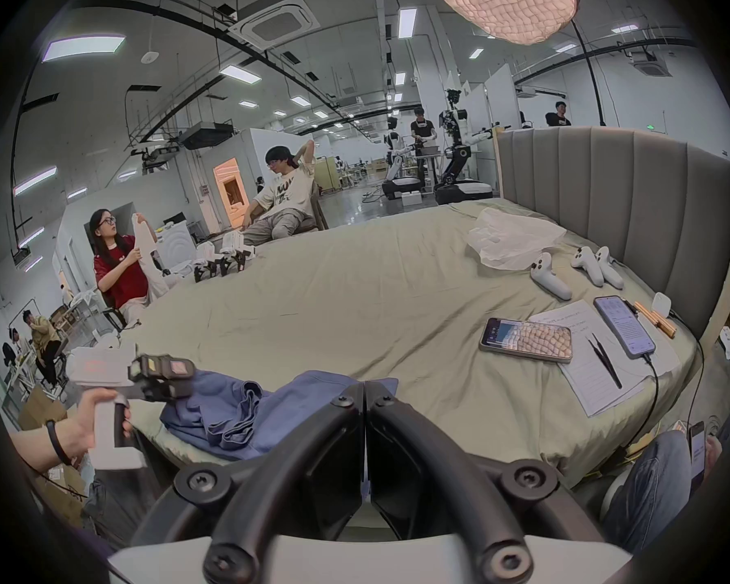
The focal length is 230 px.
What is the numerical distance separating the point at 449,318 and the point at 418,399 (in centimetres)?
17.6

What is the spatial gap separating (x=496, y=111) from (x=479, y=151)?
3.300ft

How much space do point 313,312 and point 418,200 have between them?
331.7cm

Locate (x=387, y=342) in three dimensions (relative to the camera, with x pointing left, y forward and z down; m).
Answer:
(-0.039, 0.395, 0.087)

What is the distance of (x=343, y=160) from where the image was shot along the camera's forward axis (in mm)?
6251

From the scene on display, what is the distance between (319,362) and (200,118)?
8.446 metres

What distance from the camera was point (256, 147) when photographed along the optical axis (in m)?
5.584

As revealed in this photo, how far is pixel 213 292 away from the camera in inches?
31.80

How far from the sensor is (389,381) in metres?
0.308

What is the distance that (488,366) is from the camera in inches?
11.68

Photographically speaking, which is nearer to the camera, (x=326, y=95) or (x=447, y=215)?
(x=447, y=215)

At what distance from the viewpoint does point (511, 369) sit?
0.915 ft

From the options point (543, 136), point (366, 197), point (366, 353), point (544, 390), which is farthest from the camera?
point (366, 197)

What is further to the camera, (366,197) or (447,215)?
(366,197)

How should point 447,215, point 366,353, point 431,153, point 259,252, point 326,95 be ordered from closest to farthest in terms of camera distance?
point 366,353
point 447,215
point 259,252
point 431,153
point 326,95

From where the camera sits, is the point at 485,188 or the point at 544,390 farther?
the point at 485,188

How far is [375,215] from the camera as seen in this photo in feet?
11.067

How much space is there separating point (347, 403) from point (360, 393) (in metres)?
0.012

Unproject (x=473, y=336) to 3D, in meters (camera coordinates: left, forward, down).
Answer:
(-0.179, 0.354, 0.075)

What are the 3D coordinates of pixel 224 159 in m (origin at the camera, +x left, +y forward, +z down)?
(4.511, 5.740, -4.198)

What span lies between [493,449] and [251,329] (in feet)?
1.768

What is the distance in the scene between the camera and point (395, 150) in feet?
11.638

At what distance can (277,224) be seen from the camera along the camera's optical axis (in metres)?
1.378
